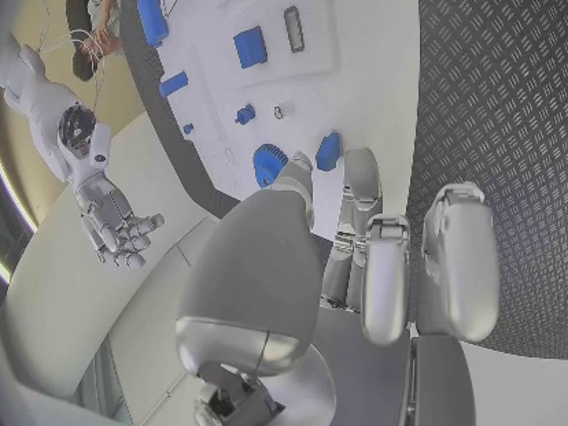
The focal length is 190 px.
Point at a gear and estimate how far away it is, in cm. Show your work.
Pixel: (269, 163)
Opposite edges: (256, 178), (276, 147)
Size in pixels = √((276 - 256)² + (178 - 147)²) = 37 px
Actual size ≈ 3.9 cm
Distance from the camera = focal length · actual size / size in pixels = 190 · 3.9 / 37 = 20.0 cm
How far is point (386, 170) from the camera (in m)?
0.131
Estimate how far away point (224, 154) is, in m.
0.267
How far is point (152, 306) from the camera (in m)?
0.907
